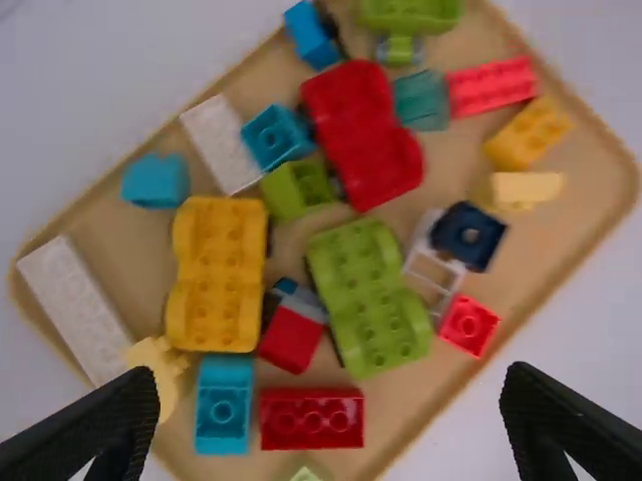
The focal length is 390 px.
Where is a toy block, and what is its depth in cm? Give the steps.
Location: (312, 419)
Edge pixels: (258, 419), (363, 419)
Apparent size = 363 − 258 = 105 px
Actual size ≈ 6.7 cm
Depth = focal length × actual size / apparent size = 390 × 6.7 / 105 = 24.9 cm
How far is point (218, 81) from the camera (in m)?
0.273
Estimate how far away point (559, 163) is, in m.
0.293
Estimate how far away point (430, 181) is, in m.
0.285
